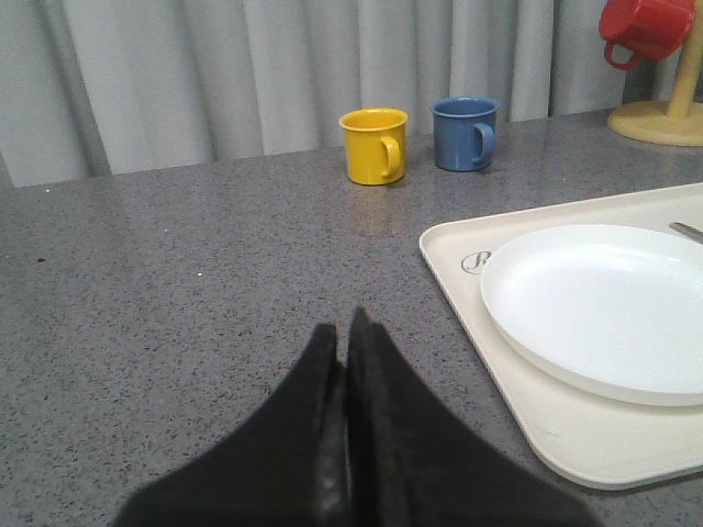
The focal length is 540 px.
**What distance is the point at <240, 423> from the camera at (cm)? Answer in a sentence.**
The point at <240, 423> sits 30.5cm from the camera.

**Which would the camera see as farther away: the point at <142, 154> or the point at <437, 240>? Answer in a sentence.**
Comparing the point at <437, 240> and the point at <142, 154>, the more distant object is the point at <142, 154>.

**How far is it from the point at <89, 109> over to the point at <240, 423> (cm)? Answer in a sentence.**
The distance from the point at <89, 109> to the point at <240, 423> is 52.8cm.

**What's the camera depth reading for the point at <233, 438> (cm)? Answer in a sentence.**
The camera sees the point at <233, 438> at a depth of 7.3cm.

